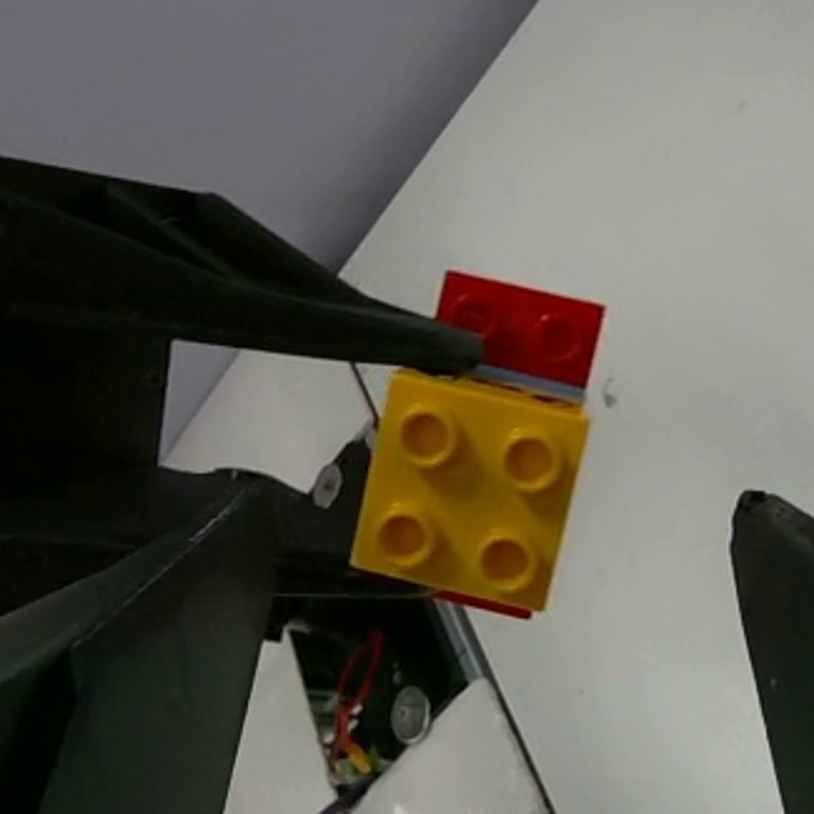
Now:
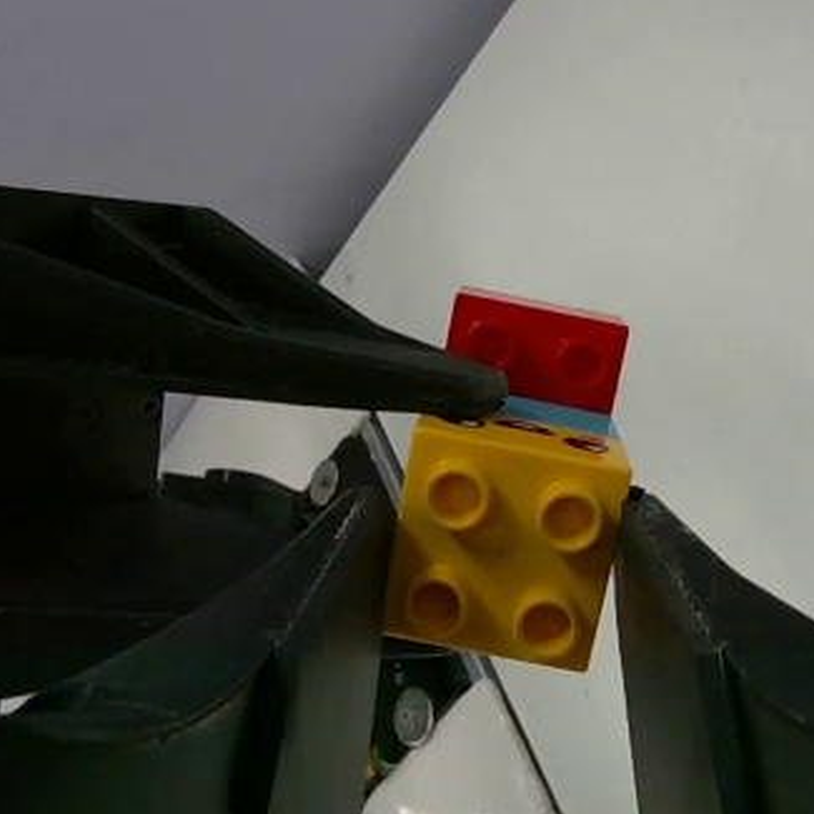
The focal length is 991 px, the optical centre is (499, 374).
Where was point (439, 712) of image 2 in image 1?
[435, 710]
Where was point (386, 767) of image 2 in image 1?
[383, 764]
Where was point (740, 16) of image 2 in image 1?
[740, 42]
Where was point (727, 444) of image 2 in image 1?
[720, 453]
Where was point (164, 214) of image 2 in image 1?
moved
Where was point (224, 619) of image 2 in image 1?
on the gripper
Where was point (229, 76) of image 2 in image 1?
[243, 88]
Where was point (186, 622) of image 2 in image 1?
on the gripper
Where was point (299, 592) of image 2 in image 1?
on the gripper
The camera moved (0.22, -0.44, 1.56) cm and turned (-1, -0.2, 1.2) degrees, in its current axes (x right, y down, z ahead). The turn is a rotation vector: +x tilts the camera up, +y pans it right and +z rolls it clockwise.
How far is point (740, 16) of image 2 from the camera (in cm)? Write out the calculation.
In image 1: (740, 42)
Lens distortion: small
Corrected for the turn = (740, 42) rotated by (1, 0.2, -1.2) degrees = (738, 17)
Parallax in x = 738 − 740 = -2 px, too small to triangulate
Estimated depth ≈ 49.9 cm
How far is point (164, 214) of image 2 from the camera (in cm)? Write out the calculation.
In image 1: it moved, so can't triangulate
Estimated depth ≈ 18.0 cm
